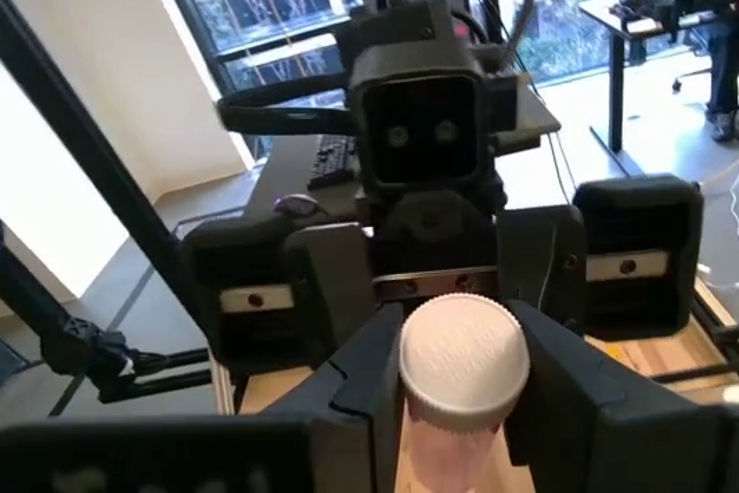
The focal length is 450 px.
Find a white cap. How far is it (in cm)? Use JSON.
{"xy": [462, 342], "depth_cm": 8.7}
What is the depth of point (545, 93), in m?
3.544
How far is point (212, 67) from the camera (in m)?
3.259
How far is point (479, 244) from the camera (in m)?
0.158
